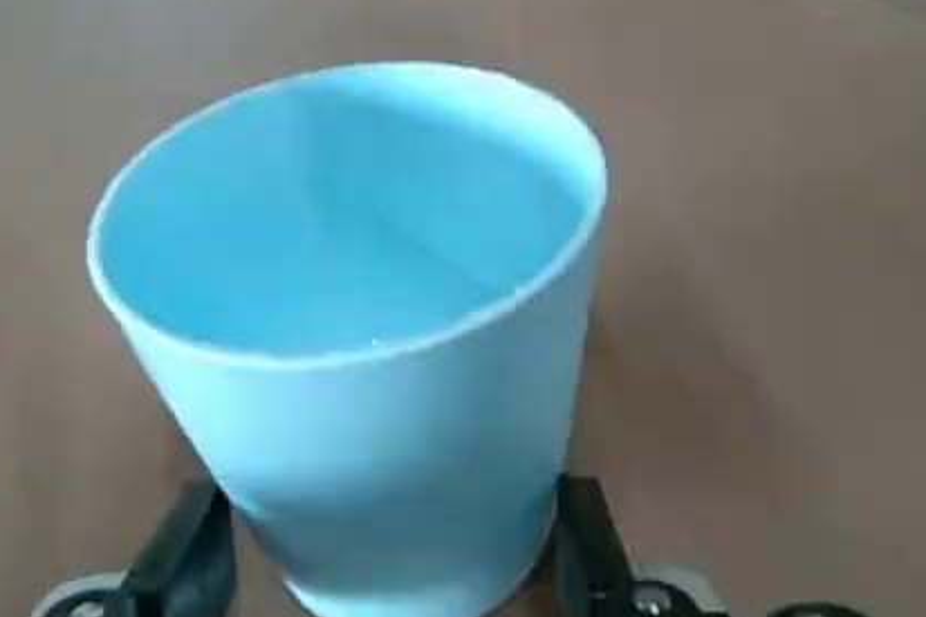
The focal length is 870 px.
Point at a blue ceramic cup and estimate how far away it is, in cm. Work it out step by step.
Pixel: (341, 265)
Edges: (290, 587), (370, 66)
Size in pixels = sqrt((370 - 290)**2 + (587 - 66)**2) = 527 px
Actual size ~ 9.4 cm
Depth = focal length * actual size / size in pixels = 870 * 9.4 / 527 = 15.5 cm
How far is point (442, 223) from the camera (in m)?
0.166
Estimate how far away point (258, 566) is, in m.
0.174
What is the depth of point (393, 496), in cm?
12.2
